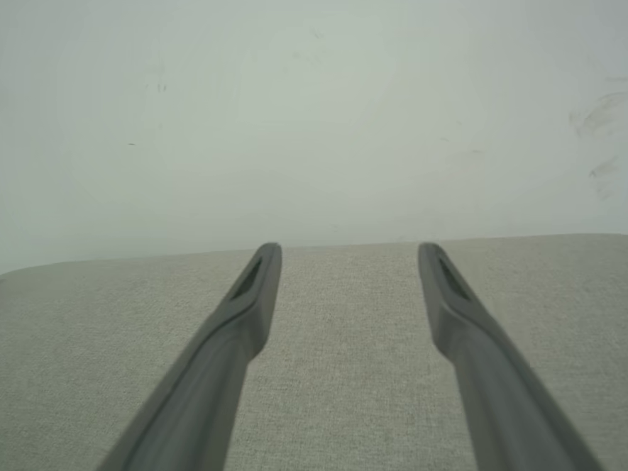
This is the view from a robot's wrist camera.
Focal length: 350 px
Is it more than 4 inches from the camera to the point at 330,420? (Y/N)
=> Y
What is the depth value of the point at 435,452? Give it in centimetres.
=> 20.9
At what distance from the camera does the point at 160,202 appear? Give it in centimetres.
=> 75.8
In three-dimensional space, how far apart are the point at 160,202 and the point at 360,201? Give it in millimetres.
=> 423
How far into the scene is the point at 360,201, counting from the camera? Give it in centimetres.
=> 65.9
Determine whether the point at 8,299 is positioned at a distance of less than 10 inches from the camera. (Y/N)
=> N
